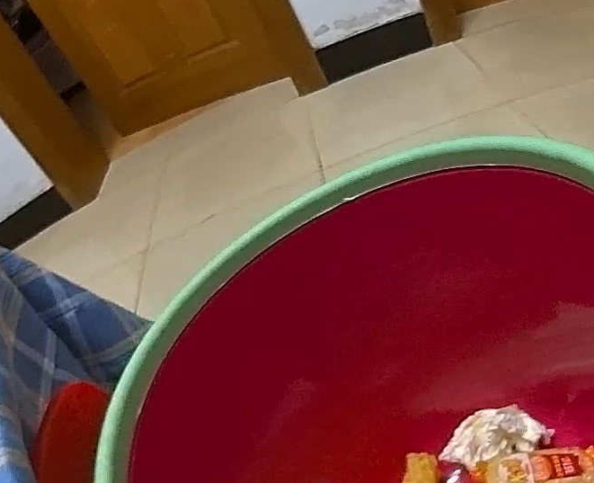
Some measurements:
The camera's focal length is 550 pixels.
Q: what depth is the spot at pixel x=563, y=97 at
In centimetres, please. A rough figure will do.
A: 119 centimetres
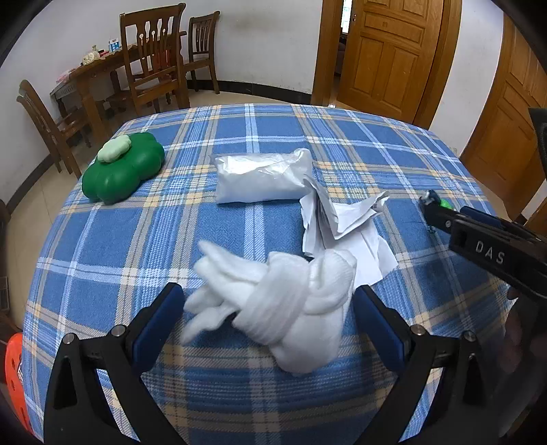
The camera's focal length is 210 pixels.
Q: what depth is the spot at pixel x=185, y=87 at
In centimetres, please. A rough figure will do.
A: 115 centimetres
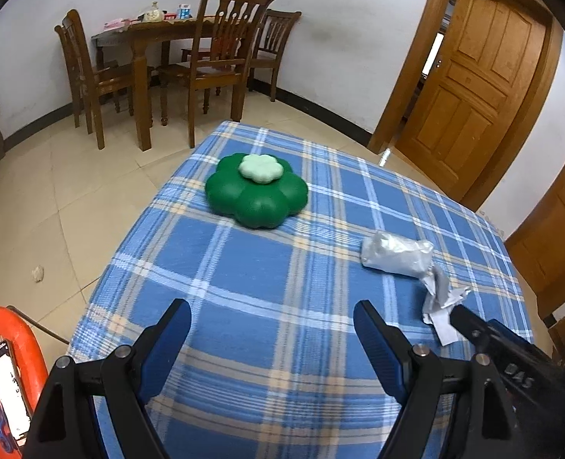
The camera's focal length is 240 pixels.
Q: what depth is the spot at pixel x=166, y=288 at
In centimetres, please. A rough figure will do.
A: 15 centimetres
